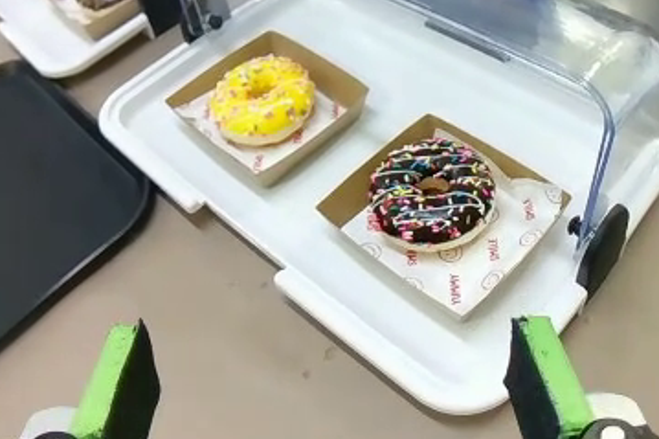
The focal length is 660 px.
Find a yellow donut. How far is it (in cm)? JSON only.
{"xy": [265, 98], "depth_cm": 56.6}
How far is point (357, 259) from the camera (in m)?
0.487
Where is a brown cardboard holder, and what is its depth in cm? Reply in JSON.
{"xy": [333, 83], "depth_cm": 59.4}
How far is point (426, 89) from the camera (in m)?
0.606
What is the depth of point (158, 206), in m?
0.547
